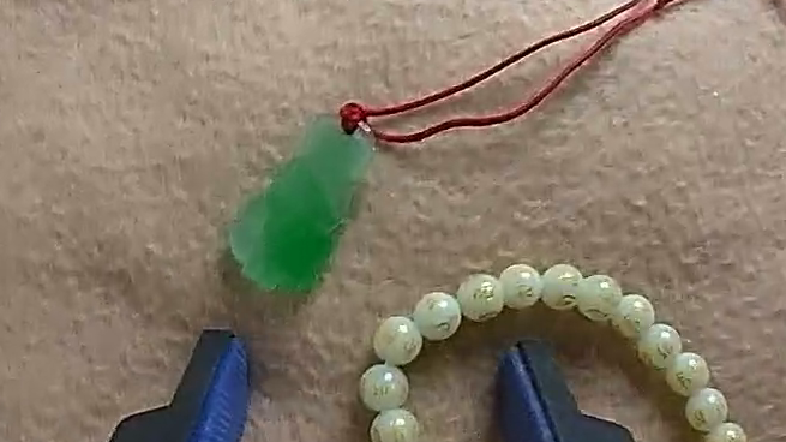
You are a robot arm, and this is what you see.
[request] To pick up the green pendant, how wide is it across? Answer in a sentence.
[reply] I'd put it at 0.6 inches.
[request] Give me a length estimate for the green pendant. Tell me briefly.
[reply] 1.2 inches, roughly.
